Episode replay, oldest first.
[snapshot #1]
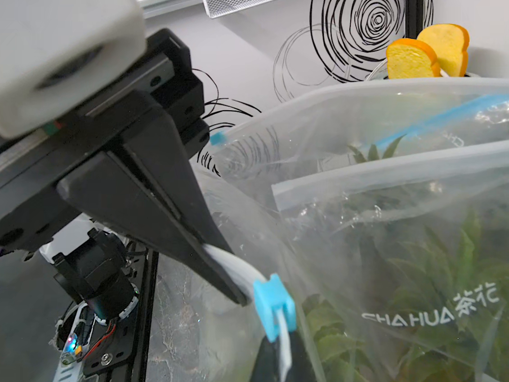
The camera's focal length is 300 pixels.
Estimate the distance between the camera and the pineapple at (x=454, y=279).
The camera is 14.7 cm from the pineapple at (x=454, y=279).
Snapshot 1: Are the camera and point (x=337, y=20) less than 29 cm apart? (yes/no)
No.
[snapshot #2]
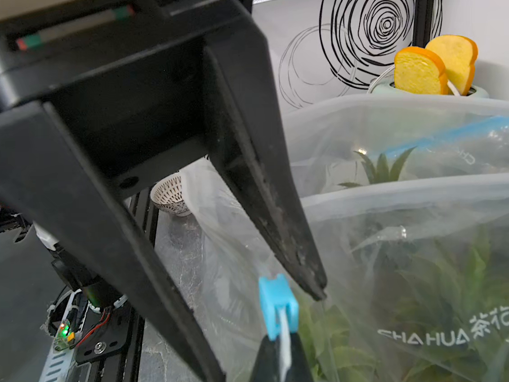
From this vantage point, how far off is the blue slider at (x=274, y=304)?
I'd say 8.5 cm.
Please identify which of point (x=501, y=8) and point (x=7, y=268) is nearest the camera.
It's point (x=501, y=8).
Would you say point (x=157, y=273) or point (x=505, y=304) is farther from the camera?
The more distant is point (x=505, y=304).
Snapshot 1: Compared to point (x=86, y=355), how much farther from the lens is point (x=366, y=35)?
Point (x=366, y=35) is farther by 23.2 cm.
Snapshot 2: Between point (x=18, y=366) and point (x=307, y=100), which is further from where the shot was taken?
It's point (x=307, y=100).
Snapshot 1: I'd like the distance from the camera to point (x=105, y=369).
Around 45.2 cm.
